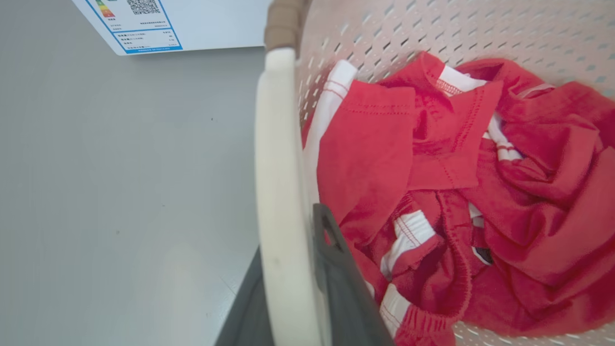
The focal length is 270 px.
Question: Along the viewing direction, how far away is pixel (584, 161), in centimetres?
Answer: 16.1 cm.

Question: What's the depth to pixel (188, 334), in centimetres?
Answer: 17.6 cm.

Question: Find the basket wall and give the pixel.
Answer: (452, 24)

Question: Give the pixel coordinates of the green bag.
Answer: Not found.

